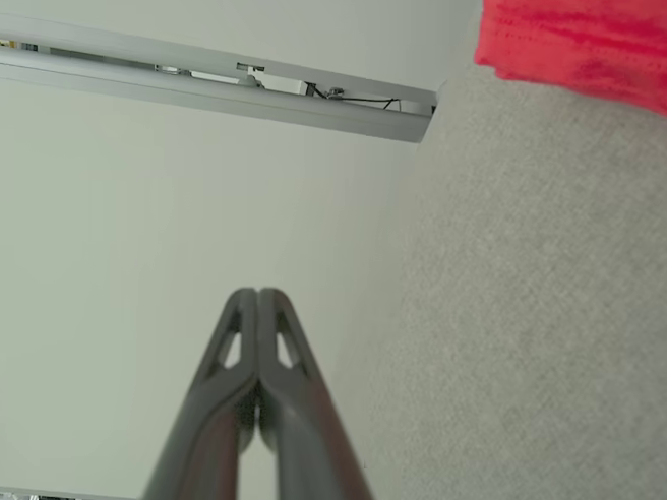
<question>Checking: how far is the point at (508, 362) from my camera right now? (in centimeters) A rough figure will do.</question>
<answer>22 centimeters</answer>
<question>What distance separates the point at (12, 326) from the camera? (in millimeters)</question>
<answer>820 millimeters</answer>
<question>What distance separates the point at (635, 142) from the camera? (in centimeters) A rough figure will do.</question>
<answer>18 centimeters</answer>
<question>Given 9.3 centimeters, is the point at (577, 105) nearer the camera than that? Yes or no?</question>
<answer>no</answer>
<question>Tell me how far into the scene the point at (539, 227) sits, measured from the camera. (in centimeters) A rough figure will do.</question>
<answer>22 centimeters</answer>
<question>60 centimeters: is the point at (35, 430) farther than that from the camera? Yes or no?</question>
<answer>yes</answer>
